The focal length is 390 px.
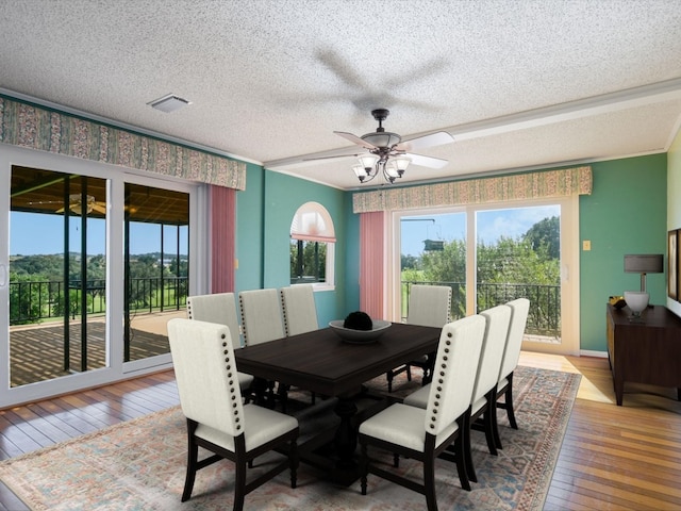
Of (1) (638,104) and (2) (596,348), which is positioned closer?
(1) (638,104)

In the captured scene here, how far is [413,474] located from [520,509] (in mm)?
571

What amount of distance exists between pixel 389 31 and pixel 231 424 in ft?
7.26

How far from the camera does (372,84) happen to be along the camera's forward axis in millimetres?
2861

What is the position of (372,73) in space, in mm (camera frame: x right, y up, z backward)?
(226, 1261, -2697)

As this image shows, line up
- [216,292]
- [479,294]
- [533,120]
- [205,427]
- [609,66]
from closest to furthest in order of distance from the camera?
[205,427] < [609,66] < [533,120] < [216,292] < [479,294]

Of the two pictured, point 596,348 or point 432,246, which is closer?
point 596,348

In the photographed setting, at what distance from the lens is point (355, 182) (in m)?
6.34

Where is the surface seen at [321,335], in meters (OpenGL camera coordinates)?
(-0.14, -0.61, -2.96)

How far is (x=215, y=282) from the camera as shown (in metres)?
4.64

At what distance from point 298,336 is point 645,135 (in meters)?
4.00

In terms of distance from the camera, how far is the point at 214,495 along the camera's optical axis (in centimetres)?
201

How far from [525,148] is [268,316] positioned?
3375mm

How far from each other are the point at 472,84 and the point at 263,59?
1526 millimetres

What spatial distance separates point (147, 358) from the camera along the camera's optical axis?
4211 millimetres

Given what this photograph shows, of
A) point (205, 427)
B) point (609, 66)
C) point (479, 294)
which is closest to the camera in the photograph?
point (205, 427)

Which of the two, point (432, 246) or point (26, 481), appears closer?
point (26, 481)

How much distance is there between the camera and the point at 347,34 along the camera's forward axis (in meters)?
2.24

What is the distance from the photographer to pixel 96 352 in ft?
12.6

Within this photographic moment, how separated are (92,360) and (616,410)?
4.74m

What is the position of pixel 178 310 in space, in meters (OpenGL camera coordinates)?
(-1.94, -0.65, -4.63)

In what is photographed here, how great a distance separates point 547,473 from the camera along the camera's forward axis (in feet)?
7.29

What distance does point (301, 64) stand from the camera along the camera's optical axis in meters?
2.58
